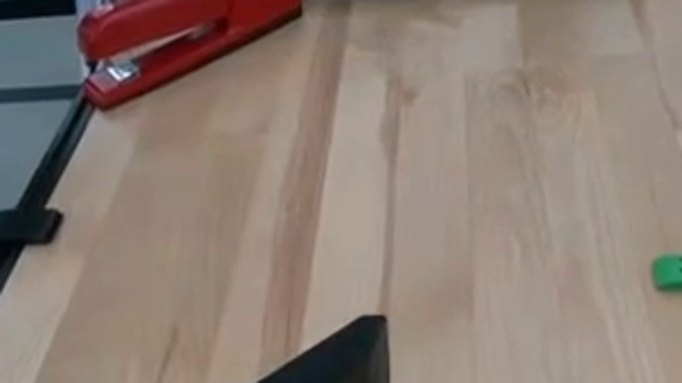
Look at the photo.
<question>Camera-to-point (239,323) range?</question>
<answer>417 millimeters.</answer>
<question>If you stretched a string from point (642,167) straight to point (165,10), how long would it be?</question>
<answer>365 millimeters.</answer>
<question>Find the distance between point (507,296) and the camera.</question>
<answer>391 millimeters.</answer>
<question>Report the point-to-point distance between point (507,296) and point (201,30).</question>
<answer>345 millimeters.</answer>
<question>Pick the nearer of point (642,167) and point (629,361).</question>
<answer>Point (629,361).</answer>
<question>What's the z-distance of point (165,10) from the camera?</question>
<answer>578 millimeters.</answer>
<question>Camera-to-point (201,30) range?</question>
<answer>607 millimeters.</answer>
<question>What distance separates point (347,41) from the camera?</question>
<answer>600 millimeters.</answer>
